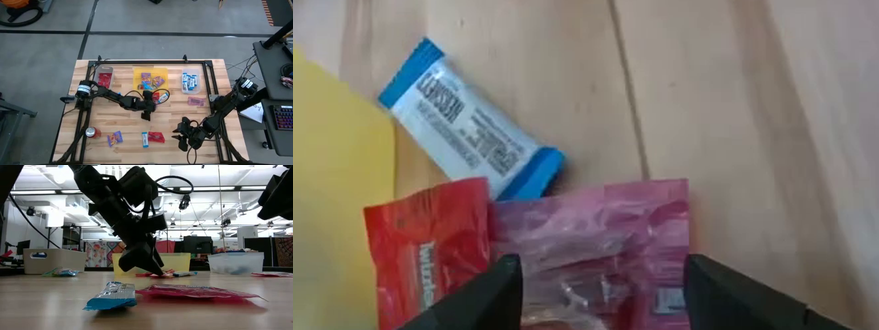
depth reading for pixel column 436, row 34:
19.0 centimetres
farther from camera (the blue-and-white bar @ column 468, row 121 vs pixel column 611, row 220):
The blue-and-white bar @ column 468, row 121
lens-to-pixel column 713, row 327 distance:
8.7 centimetres
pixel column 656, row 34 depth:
14.2 centimetres
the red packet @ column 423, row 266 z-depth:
13.4 centimetres
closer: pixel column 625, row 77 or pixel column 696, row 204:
Pixel column 696, row 204
